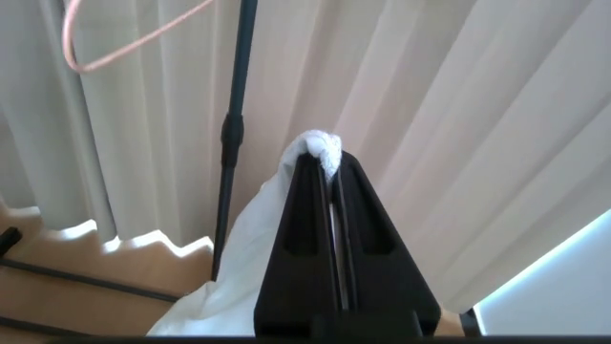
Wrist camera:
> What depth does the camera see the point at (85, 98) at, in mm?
750 millimetres
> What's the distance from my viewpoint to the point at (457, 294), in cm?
127.5 centimetres
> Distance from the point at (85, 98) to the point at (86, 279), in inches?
25.5 inches
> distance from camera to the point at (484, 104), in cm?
71.6 centimetres
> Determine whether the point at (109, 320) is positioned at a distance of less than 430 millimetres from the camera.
no
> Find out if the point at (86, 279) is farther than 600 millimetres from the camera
yes
